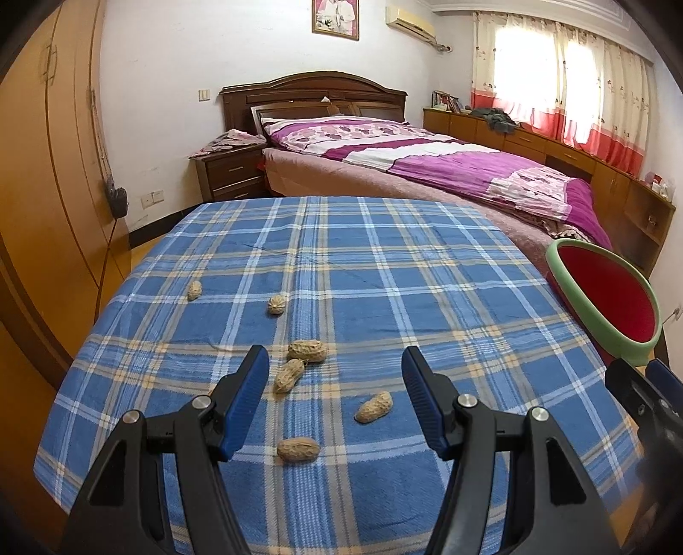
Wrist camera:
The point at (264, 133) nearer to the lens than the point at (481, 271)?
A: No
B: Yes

A: No

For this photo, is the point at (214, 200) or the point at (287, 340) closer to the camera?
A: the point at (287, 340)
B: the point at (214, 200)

A: the point at (287, 340)

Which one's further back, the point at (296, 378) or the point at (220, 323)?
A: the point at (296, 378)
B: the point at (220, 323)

B: the point at (220, 323)

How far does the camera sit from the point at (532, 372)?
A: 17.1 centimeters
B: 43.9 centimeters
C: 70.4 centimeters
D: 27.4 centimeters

A: 17.1 centimeters

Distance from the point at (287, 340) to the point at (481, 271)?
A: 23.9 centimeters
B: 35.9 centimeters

A: 23.9 centimeters

